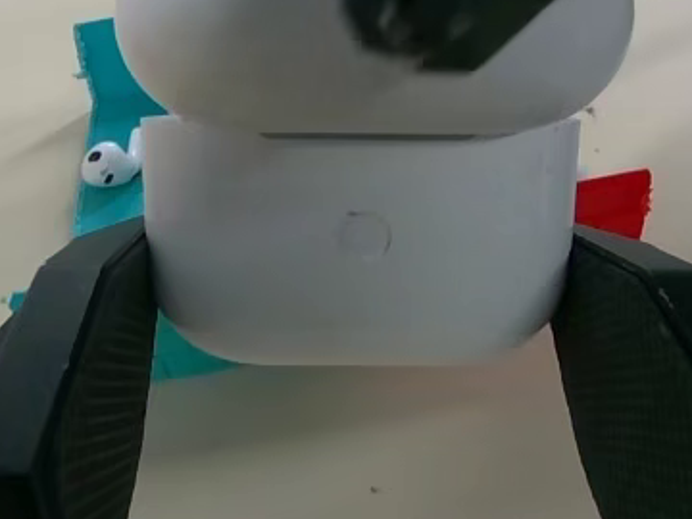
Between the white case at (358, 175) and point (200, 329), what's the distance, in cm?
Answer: 2.7 centimetres
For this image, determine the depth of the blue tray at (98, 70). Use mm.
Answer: 296 millimetres
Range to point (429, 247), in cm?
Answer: 8.5 centimetres
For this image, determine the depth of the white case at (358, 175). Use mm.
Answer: 83 millimetres
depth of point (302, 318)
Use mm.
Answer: 89 millimetres
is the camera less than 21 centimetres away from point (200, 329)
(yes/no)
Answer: Yes
